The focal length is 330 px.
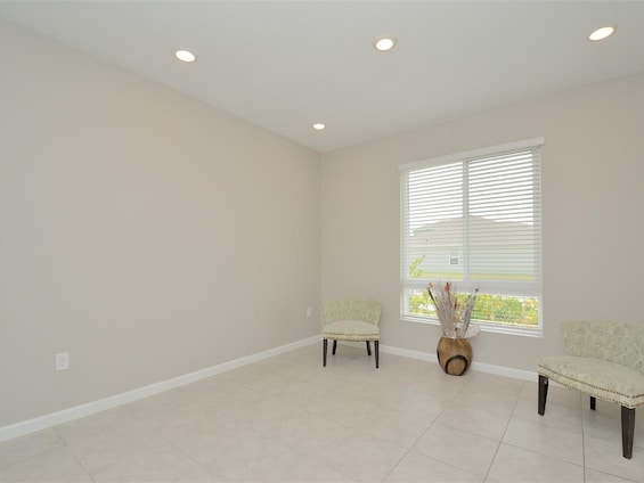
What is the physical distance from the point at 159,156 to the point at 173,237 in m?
0.74

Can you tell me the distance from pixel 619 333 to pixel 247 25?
3467 mm

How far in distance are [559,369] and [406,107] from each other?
8.77ft

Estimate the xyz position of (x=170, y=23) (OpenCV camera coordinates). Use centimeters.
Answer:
(-102, -147, 222)

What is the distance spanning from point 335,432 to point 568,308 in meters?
2.39

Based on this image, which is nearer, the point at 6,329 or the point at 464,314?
the point at 6,329

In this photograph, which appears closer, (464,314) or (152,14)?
(152,14)

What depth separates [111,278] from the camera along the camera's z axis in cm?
267

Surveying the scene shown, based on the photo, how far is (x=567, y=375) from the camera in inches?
88.2

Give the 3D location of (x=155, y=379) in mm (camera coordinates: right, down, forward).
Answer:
(-1473, 1229, 2930)

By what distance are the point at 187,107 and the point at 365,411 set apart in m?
3.16

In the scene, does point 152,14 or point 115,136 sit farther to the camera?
point 115,136

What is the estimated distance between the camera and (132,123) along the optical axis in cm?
282

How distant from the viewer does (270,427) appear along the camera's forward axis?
2.31m

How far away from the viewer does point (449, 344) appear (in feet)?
10.8

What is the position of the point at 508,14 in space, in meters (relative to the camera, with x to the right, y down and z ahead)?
(1.20, -1.46, 2.09)

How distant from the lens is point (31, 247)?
2.28 metres

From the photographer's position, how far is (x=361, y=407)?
262 centimetres

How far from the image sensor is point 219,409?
102 inches

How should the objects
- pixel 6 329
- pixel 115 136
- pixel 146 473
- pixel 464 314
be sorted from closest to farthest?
pixel 146 473
pixel 6 329
pixel 115 136
pixel 464 314

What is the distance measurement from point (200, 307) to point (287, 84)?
229 centimetres

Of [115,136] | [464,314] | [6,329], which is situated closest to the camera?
[6,329]

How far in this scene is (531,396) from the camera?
2777mm
